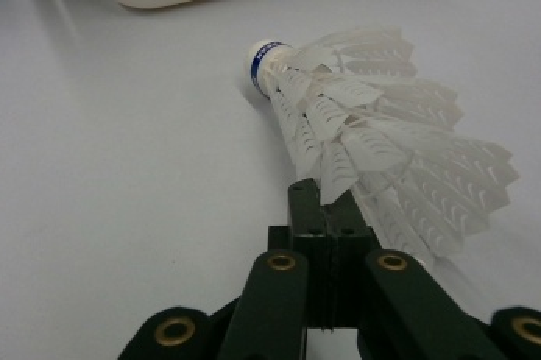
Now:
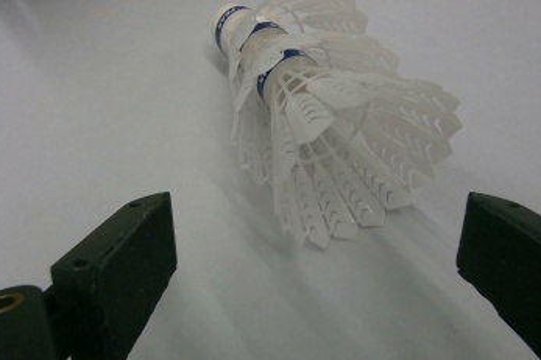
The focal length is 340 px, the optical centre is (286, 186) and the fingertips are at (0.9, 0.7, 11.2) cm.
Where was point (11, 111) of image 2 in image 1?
[37, 122]
